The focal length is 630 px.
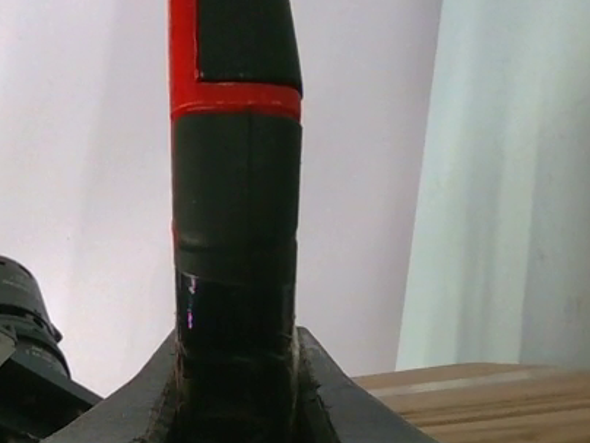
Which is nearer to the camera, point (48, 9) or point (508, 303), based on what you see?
point (508, 303)

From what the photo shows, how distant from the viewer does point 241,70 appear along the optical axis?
7.9 centimetres

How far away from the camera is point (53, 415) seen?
20.2cm

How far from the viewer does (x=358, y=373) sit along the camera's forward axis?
852 mm

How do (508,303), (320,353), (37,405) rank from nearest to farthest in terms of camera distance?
1. (320,353)
2. (37,405)
3. (508,303)

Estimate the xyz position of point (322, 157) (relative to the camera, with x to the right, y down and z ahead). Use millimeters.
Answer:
(35, -88, 895)

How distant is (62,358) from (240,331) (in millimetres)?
190

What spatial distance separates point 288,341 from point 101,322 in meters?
0.78

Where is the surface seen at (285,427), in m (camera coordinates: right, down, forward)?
(-0.001, 0.030, 0.089)

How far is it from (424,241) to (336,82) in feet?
0.93

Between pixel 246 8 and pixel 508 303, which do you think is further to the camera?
pixel 508 303

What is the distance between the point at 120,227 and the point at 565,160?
1.873 ft

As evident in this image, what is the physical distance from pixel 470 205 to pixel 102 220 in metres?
0.48

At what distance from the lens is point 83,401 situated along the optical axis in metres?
0.21

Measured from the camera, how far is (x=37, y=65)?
85.9 cm

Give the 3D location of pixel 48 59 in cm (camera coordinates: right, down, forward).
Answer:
(-34.2, -22.4, 86.3)

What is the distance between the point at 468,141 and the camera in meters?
0.68

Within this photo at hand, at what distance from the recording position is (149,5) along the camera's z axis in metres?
0.90

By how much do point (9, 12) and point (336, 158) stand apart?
49.9cm

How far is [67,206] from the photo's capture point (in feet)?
2.74

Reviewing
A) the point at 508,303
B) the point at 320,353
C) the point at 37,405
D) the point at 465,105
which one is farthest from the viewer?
the point at 465,105

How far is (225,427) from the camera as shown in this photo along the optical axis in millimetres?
87

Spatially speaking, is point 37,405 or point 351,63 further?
point 351,63
